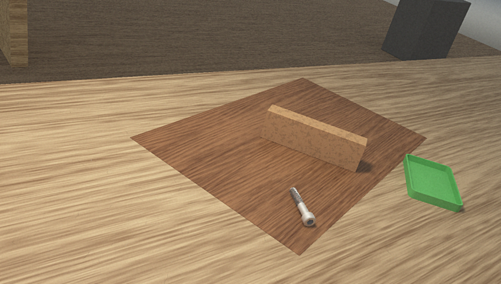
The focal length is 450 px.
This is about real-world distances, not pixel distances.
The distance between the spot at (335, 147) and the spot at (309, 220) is 13 cm.
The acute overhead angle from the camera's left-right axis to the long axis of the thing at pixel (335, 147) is 19°.
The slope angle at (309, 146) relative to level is 90°.
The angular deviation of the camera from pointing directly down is 61°.
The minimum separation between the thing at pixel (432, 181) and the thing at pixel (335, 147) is 6 cm.
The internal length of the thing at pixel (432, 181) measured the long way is 9 cm.
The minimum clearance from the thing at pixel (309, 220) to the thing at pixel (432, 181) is 15 cm.
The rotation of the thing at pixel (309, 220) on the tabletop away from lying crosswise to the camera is 74°.
